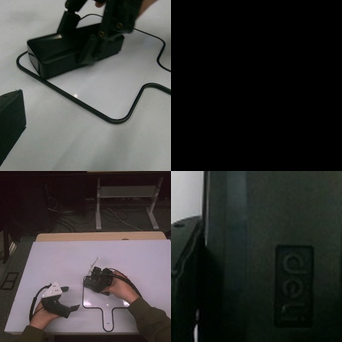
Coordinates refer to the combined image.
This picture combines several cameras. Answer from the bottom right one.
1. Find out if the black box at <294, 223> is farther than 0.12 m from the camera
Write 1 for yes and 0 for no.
0
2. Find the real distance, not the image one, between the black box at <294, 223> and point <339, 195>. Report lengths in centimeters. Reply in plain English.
distance from the black box at <294, 223> to point <339, 195> is roughly 1.2 cm
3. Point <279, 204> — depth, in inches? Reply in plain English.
The camera sees point <279, 204> at a depth of 3.0 in.
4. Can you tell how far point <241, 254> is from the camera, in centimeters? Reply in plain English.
Point <241, 254> sits 7.7 cm from the camera.
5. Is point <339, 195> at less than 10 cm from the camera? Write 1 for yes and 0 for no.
1
